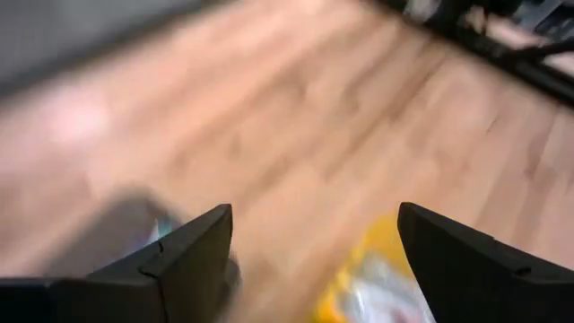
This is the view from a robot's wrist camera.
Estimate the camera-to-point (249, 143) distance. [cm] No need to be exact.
40
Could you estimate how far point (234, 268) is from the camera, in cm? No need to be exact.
31
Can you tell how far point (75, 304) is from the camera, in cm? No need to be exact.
4
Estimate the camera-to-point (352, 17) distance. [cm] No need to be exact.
59
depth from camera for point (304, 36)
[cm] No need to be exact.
54
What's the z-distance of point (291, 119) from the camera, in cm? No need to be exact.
43
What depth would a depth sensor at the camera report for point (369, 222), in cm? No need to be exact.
36
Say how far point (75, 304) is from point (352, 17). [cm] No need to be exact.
66
